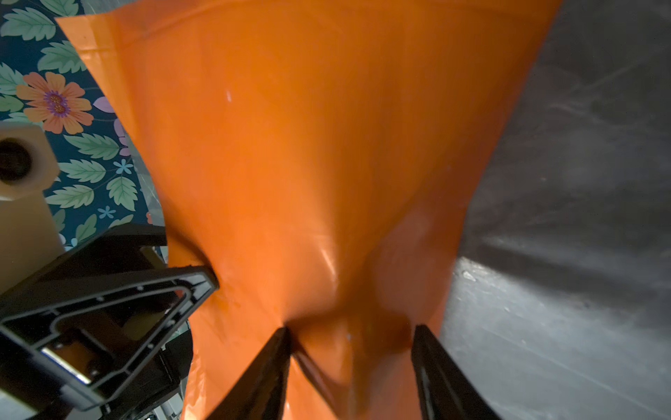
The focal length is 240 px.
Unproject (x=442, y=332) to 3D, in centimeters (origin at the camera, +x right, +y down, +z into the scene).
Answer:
(5.3, 7.0, 13.6)

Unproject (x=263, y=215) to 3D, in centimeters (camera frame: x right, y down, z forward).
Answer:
(-2.9, 0.4, 7.9)

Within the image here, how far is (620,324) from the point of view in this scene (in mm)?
87

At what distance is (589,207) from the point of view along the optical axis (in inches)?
3.31

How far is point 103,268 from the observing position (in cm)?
14.8

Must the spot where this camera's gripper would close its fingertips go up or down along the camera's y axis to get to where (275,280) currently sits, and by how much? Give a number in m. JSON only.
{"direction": "up", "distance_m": 0.023}

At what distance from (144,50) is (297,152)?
8.9 centimetres

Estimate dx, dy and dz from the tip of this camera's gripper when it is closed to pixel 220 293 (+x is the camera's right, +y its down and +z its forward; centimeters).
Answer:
(-7.3, -0.2, 3.7)

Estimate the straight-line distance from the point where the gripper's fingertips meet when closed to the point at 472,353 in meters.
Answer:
0.080

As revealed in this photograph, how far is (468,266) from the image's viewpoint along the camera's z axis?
0.117 meters

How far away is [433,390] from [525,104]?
97 millimetres

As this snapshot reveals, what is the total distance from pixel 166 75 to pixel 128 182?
0.667m

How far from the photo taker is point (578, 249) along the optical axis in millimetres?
89

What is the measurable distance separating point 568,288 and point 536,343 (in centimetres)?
3.1

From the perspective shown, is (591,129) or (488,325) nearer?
(591,129)

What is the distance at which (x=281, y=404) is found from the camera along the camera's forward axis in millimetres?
80

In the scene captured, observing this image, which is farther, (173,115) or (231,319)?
(231,319)

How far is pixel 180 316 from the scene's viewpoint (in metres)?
0.134

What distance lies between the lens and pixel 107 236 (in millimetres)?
147

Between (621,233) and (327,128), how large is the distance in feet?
0.347

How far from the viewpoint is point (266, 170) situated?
7.1 centimetres

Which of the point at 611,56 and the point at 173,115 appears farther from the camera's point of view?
the point at 173,115

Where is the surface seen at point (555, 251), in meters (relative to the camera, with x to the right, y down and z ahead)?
(0.082, 0.018, 0.094)

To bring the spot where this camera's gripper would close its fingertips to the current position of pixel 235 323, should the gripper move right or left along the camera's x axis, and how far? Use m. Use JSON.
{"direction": "left", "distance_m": 0.061}

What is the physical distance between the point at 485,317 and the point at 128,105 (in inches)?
8.19

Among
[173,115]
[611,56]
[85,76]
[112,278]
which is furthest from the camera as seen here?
[85,76]

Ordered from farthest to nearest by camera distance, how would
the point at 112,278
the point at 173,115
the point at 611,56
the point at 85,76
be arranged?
the point at 85,76 > the point at 112,278 > the point at 173,115 > the point at 611,56
